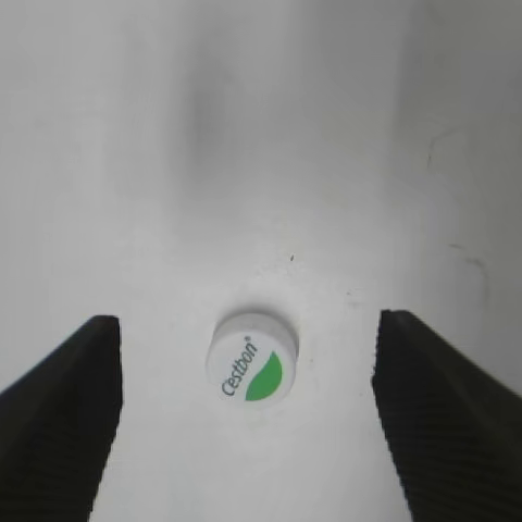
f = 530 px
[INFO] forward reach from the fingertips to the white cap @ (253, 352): 5.2 centimeters.
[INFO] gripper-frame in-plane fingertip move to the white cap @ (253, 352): Right: 0.2 centimeters, down: 3.8 centimeters.
